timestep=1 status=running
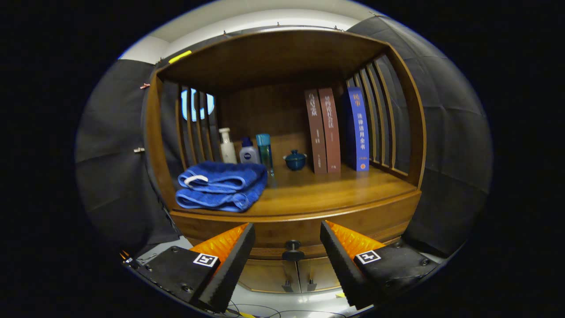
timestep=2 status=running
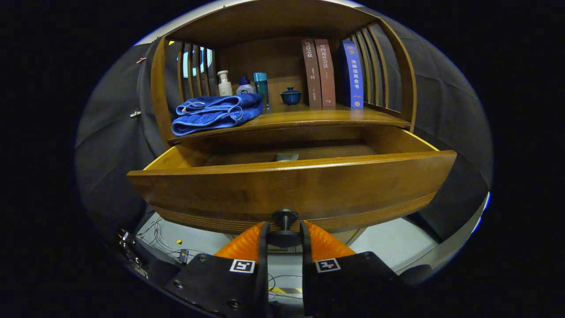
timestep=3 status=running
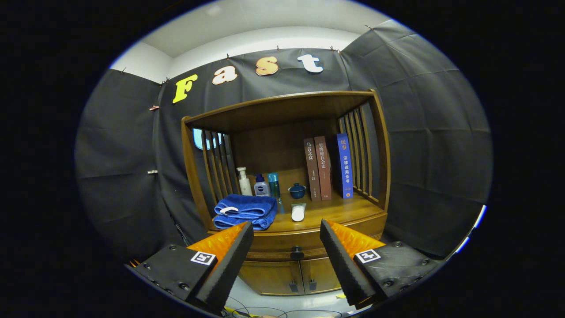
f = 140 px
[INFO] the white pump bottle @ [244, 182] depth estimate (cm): 56.7
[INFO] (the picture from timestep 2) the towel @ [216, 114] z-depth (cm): 22.9
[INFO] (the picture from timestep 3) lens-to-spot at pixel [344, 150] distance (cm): 48.7
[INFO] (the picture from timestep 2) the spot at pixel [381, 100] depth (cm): 30.2
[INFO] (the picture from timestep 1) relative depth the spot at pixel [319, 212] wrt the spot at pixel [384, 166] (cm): -11.9
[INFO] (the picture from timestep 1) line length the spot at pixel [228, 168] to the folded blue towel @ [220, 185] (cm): 7.6
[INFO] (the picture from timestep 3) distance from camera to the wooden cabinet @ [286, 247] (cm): 33.6
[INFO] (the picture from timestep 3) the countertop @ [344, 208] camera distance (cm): 42.2
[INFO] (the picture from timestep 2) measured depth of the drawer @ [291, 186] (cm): 12.8
